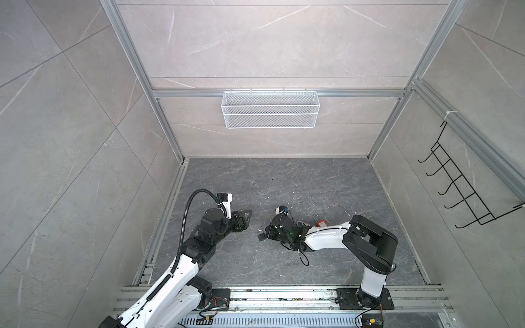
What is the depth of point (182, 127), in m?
1.099
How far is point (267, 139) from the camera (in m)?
1.172
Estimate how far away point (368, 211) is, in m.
0.999
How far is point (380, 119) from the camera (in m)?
1.070
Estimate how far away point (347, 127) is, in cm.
110.7
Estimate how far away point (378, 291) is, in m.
0.603
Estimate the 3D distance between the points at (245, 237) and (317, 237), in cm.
39.9
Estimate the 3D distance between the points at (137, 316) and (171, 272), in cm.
9.8
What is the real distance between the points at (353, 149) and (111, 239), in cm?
128.0
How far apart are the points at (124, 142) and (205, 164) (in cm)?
46.7
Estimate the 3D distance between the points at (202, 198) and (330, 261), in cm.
69.0
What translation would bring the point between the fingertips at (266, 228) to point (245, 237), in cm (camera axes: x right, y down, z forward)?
-9.3, 3.9, -0.9
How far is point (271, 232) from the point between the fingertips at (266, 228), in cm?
10.6
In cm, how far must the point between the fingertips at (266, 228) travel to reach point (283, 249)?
11.9
